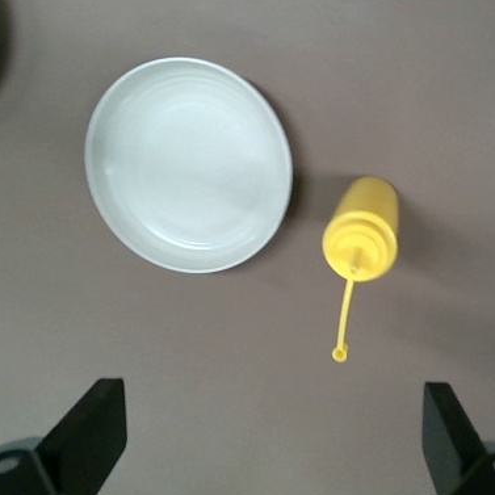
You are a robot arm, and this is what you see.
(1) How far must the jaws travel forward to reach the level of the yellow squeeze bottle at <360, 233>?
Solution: Only counting the approach direction, the yellow squeeze bottle at <360, 233> is forward of the fingertip plane by 15.6 cm.
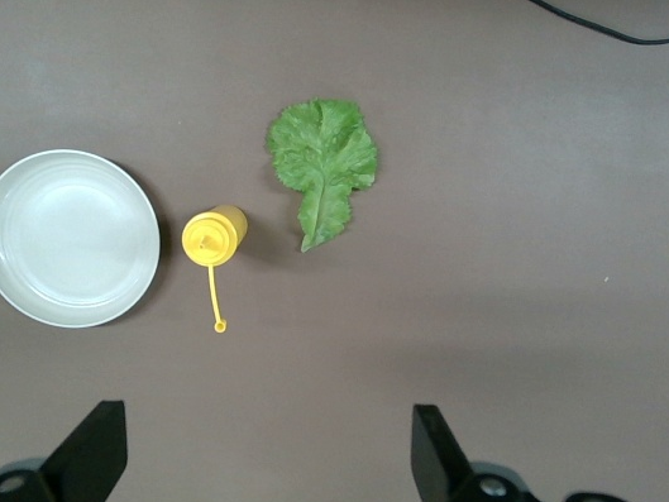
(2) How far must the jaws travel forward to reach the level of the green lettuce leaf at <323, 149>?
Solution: Only counting the approach direction, the green lettuce leaf at <323, 149> is forward of the fingertip plane by 39.0 cm.
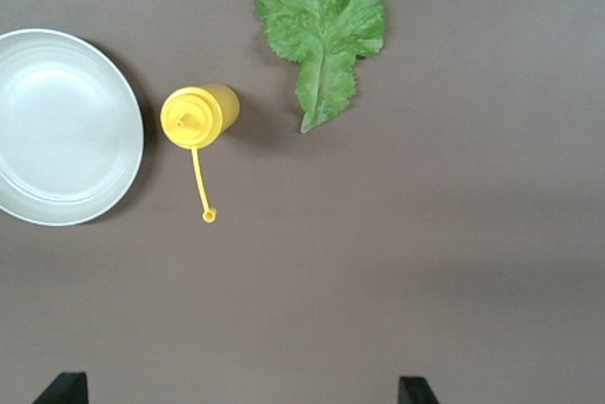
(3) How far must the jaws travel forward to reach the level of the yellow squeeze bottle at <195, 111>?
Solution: Only counting the approach direction, the yellow squeeze bottle at <195, 111> is forward of the fingertip plane by 23.9 cm.
